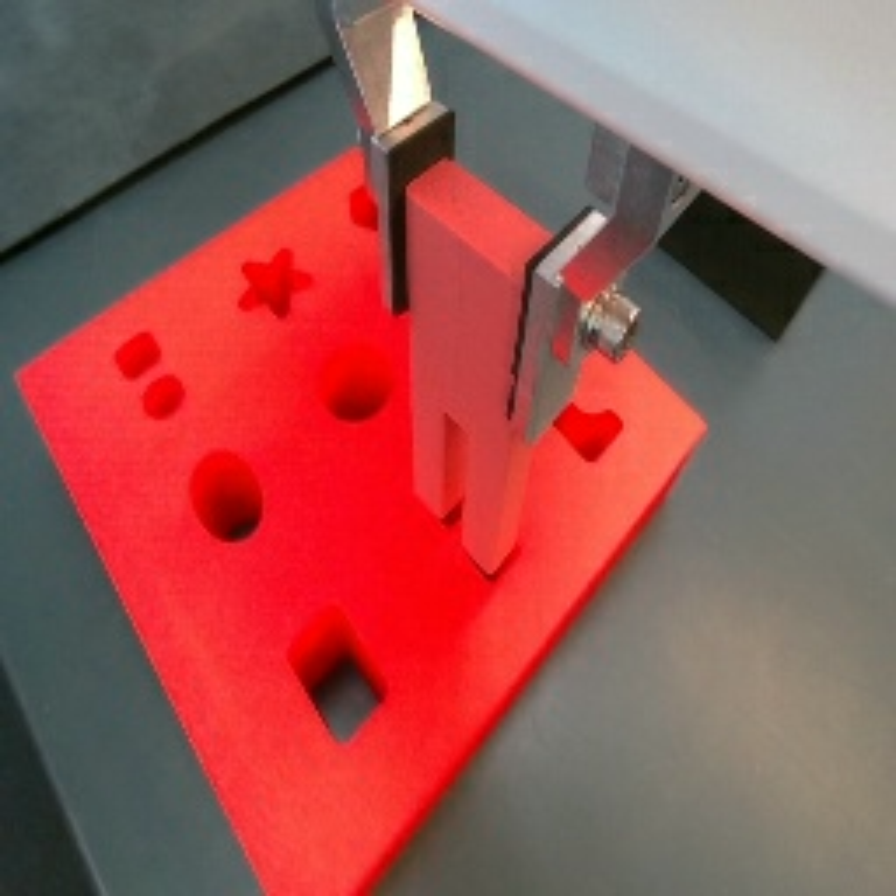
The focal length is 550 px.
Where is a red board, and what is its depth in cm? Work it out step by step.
Pixel: (239, 463)
Edge pixels: (72, 340), (524, 677)
Size in pixels = sqrt((524 - 72)^2 + (677 - 340)^2) = 564 px
Physical size: about 23.5 cm
Distance = focal length * physical size / size in pixels = 550 * 23.5 / 564 = 22.9 cm
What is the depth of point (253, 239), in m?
0.289
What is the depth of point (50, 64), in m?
0.347
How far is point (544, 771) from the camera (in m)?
0.232
